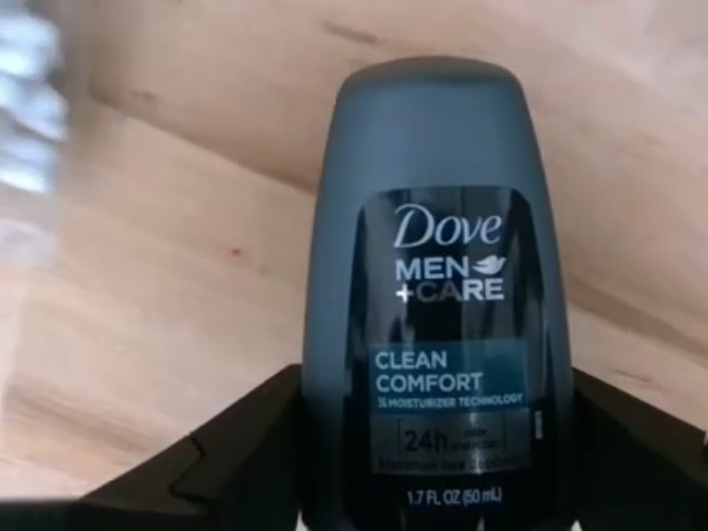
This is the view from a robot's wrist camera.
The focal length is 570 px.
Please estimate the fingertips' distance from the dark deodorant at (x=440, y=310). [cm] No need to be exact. 3 cm
